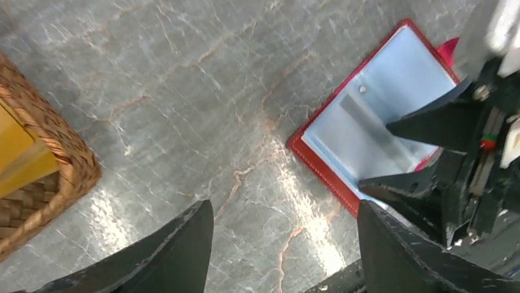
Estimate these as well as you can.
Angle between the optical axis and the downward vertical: 13°
